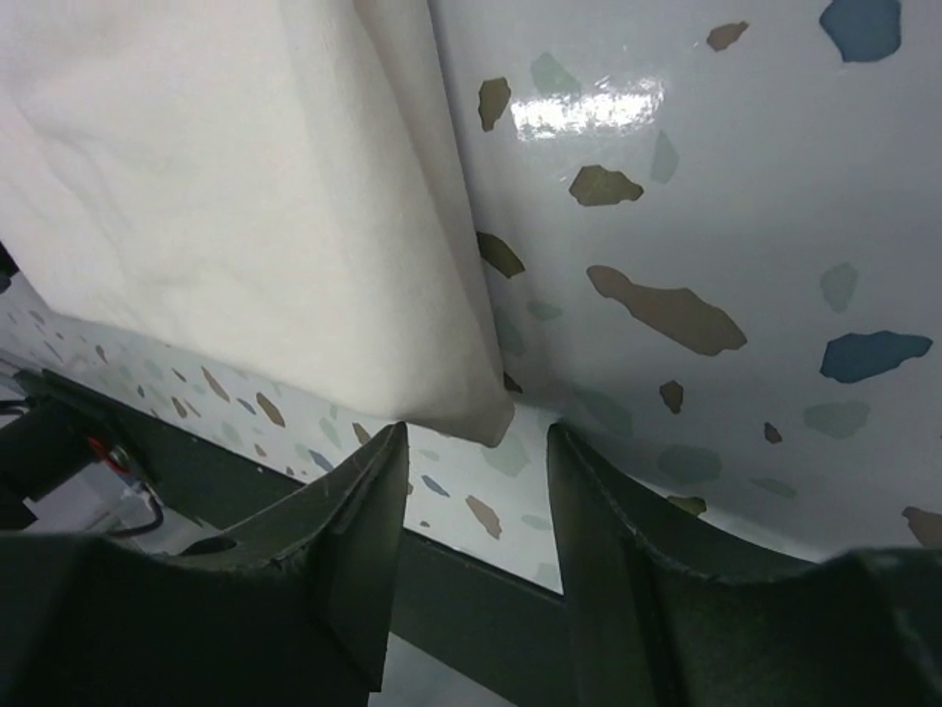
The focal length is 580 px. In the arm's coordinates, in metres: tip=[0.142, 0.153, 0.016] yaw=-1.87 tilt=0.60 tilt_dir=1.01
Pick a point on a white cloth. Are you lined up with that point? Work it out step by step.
White cloth: at (233, 187)
Going straight down, the gripper lands at: (477, 432)
Error right in the image ≈ -0.064 m
Error up in the image ≈ 0.052 m
Image right, in the arm's axes = (cos(yaw), sin(yaw)) = (cos(-1.87), sin(-1.87)) = (-0.295, -0.956)
Image up, in the arm's axes = (-sin(yaw), cos(yaw)) = (0.956, -0.295)
Move = error right * image right + error up * image up = -0.064 * (-0.295, -0.956) + 0.052 * (0.956, -0.295) = (0.069, 0.046) m
Goal = tip + move = (0.142, 0.153) + (0.069, 0.046) = (0.211, 0.199) m
Distance to move = sqrt(0.069^2 + 0.046^2) = 0.083 m
Lined up (within 0.02 m)? 0.083 >= 0.02, so no
